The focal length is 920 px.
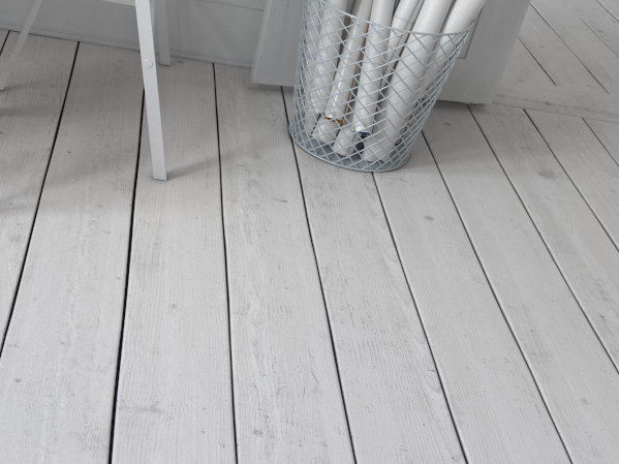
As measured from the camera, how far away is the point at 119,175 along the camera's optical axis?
181 cm

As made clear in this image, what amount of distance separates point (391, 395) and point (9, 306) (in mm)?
614

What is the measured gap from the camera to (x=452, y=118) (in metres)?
2.41

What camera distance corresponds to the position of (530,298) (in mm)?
1783

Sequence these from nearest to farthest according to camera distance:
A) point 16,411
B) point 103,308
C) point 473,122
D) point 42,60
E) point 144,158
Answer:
point 16,411
point 103,308
point 144,158
point 42,60
point 473,122

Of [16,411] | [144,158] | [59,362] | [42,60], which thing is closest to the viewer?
[16,411]

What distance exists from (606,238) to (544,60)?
3.48ft

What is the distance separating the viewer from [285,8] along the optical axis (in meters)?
2.16

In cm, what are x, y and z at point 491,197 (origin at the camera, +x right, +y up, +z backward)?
(41, 8, -209)

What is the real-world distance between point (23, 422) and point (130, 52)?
51.2 inches

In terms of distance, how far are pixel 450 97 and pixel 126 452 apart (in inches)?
59.2

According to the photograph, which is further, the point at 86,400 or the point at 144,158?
the point at 144,158

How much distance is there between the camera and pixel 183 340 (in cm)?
144

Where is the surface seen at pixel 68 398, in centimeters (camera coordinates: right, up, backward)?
(-34, -24, -128)

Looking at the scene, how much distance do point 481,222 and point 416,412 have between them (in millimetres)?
658

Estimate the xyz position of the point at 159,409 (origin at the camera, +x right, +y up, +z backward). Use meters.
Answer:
(-0.22, -0.26, -1.31)

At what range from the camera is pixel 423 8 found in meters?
1.96

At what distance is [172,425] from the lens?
1.29 meters

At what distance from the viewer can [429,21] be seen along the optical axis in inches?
77.0

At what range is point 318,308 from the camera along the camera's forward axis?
1.59 meters

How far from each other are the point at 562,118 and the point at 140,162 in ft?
4.19

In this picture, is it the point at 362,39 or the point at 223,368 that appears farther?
the point at 362,39

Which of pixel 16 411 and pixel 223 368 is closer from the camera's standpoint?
pixel 16 411
